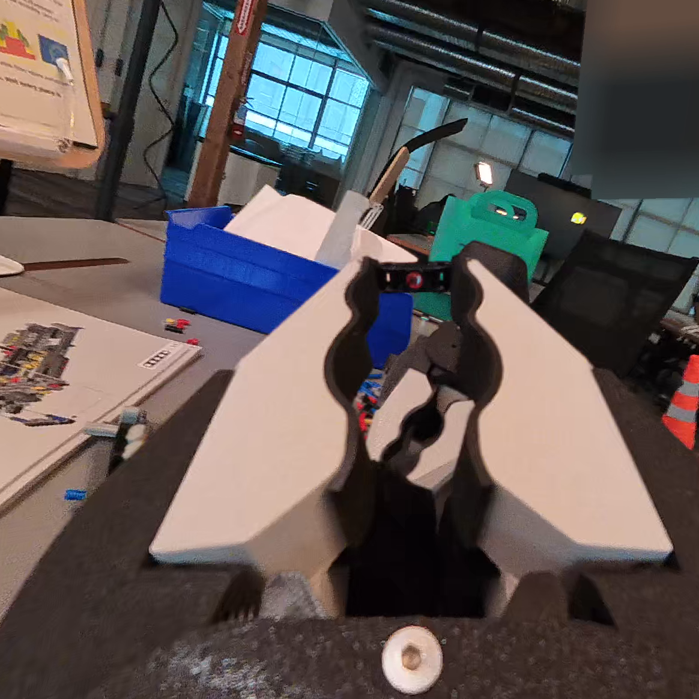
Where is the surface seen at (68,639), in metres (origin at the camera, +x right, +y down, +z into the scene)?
(-0.031, 0.032, 0.062)

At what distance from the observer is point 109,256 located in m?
0.686

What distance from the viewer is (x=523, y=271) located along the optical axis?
283 mm

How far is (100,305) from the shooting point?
522 mm

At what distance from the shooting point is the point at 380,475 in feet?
0.570

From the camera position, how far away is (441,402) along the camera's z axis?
347 mm

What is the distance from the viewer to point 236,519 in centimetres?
7.2

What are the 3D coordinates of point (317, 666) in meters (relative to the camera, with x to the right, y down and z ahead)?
(-0.003, 0.032, 0.052)

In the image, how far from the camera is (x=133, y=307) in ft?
1.779

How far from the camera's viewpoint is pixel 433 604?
0.504 ft

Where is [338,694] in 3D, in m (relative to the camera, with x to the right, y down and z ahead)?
(0.000, 0.033, 0.050)

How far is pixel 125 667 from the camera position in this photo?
0.059 m
